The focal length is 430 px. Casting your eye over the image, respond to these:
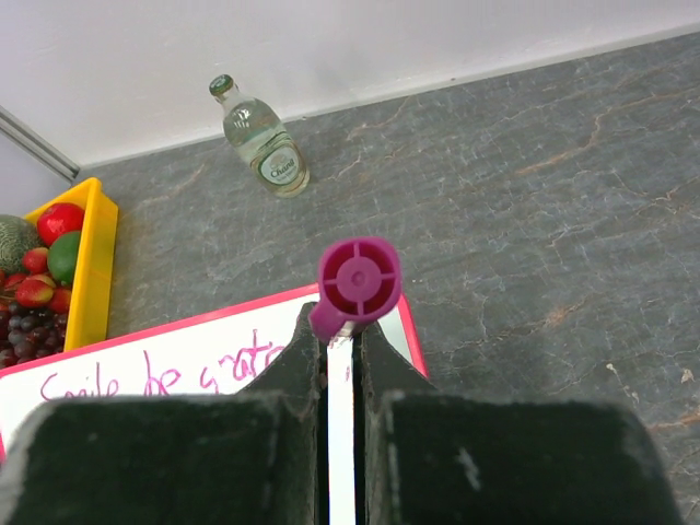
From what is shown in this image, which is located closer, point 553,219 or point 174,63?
point 553,219

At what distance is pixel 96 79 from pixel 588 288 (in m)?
0.763

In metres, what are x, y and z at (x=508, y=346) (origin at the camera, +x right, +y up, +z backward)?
(0.138, -0.071, -0.367)

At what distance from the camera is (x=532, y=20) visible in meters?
0.508

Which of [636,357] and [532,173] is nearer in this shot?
[636,357]

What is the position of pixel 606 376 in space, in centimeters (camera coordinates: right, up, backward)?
(20.0, -8.8, -32.7)

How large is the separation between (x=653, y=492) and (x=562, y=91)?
21.72 inches

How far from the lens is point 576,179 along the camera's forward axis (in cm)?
42.2

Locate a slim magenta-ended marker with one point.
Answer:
(359, 279)

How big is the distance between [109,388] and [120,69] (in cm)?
56.2

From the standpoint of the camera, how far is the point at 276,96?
0.663 metres

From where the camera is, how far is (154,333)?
289 mm

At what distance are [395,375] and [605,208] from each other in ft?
1.272

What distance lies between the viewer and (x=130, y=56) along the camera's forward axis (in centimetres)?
63.8

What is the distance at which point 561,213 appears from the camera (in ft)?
1.345

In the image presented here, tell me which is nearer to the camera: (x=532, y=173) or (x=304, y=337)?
(x=304, y=337)

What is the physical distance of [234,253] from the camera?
1.818 feet

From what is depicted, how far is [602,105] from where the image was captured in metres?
0.456
